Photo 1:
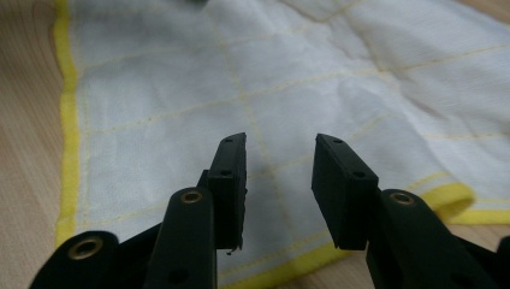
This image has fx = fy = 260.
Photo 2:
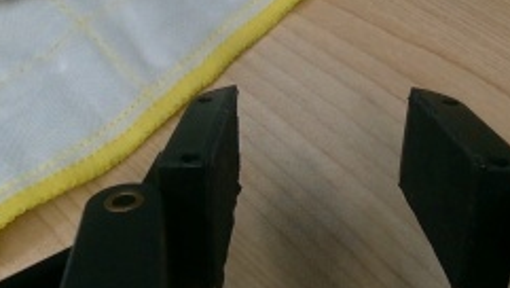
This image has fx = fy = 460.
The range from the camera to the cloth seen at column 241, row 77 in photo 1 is 156 mm.
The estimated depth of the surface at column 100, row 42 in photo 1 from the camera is 163 mm.
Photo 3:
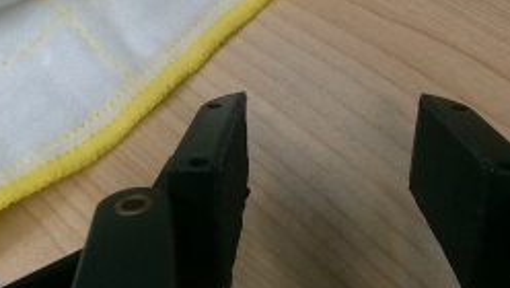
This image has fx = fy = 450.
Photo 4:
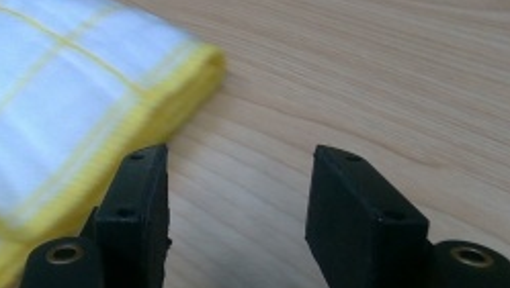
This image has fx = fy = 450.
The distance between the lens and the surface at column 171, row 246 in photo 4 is 132 mm.
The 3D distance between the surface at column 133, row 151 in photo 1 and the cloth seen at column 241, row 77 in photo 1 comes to 73 mm.
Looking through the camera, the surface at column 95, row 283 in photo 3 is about 57 mm away.
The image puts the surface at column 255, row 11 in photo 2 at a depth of 153 mm.
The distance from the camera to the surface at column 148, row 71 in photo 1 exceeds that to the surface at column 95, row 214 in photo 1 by 41 mm.
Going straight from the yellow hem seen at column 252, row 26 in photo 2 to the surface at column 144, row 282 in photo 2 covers 109 mm.
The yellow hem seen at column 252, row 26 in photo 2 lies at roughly 150 mm from the camera.
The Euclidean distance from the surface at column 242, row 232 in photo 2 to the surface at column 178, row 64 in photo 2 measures 57 mm.
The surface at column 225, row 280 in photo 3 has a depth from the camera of 78 mm.
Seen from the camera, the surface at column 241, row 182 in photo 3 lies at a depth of 90 mm.
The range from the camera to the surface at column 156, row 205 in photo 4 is 80 mm.
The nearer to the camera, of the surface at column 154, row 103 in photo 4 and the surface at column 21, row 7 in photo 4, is the surface at column 154, row 103 in photo 4.
